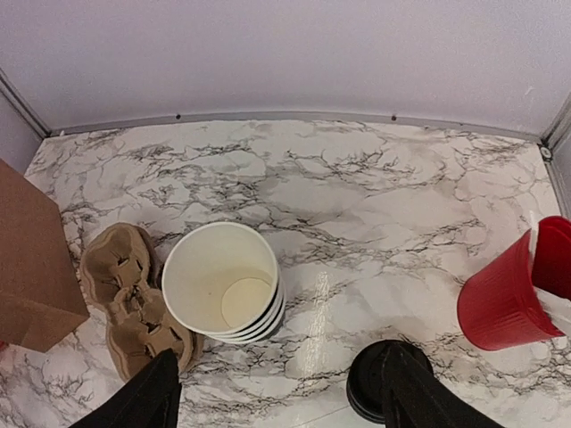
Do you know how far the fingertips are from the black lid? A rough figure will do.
The black lid is 23 cm away.
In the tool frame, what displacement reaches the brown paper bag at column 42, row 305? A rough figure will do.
Move the gripper 30 cm left, 15 cm down and 16 cm forward.
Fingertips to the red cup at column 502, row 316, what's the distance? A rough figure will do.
roughly 25 cm
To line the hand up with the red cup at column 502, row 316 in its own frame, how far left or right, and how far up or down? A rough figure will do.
The alignment correction needed for the red cup at column 502, row 316 in the gripper's frame is 21 cm right and 10 cm down.
